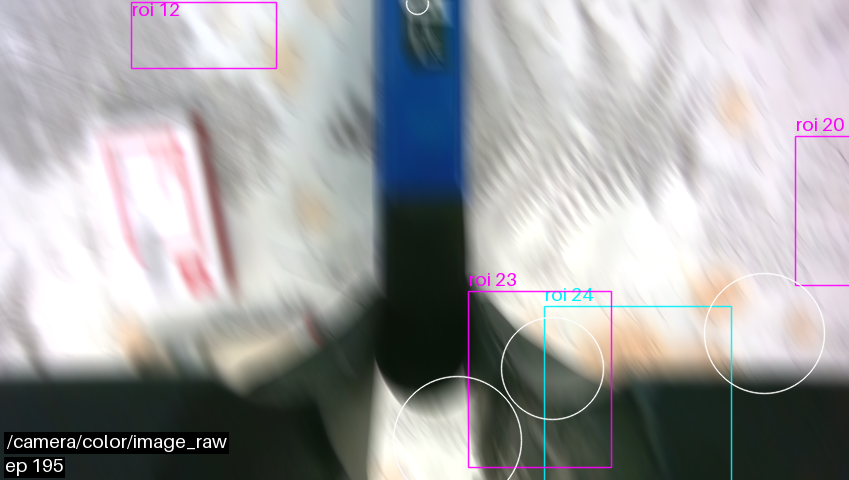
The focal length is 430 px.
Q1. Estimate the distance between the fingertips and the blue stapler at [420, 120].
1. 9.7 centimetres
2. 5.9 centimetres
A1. 2.

